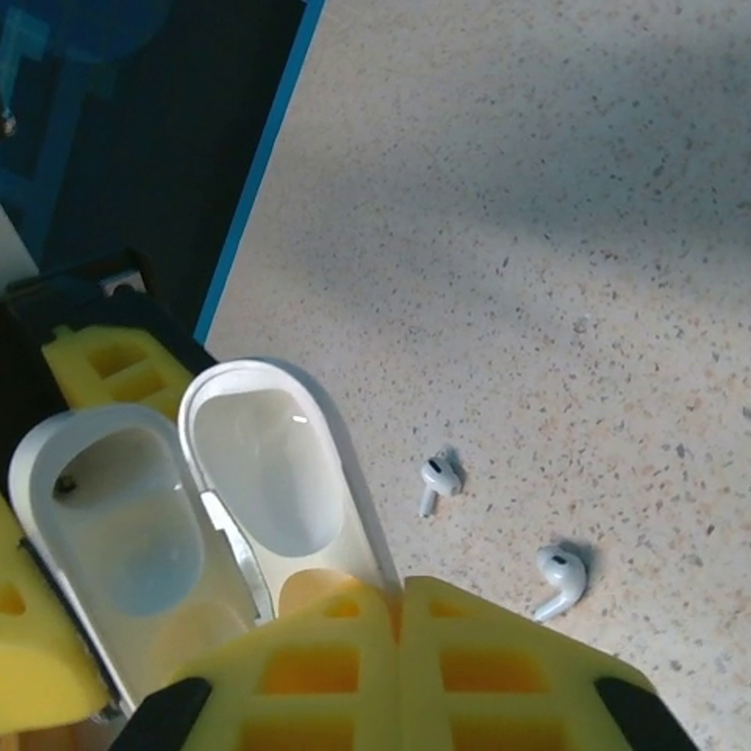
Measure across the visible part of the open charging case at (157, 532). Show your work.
Actual span ≈ 4.6 cm
Edges: (55, 582), (348, 442)
Span in the image = √((348 − 55)² + (582 − 442)²) = 325 px
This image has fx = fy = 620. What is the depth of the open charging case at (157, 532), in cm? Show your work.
Distance = focal length × actual span ÷ span in the image = 620 × 4.6 ÷ 325 = 8.8 cm
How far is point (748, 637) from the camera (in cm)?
19.3
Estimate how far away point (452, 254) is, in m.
0.353
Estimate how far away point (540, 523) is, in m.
0.266
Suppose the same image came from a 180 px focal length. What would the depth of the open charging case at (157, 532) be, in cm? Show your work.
Distance = focal length × actual span ÷ span in the image = 180 × 4.6 ÷ 325 = 2.5 cm
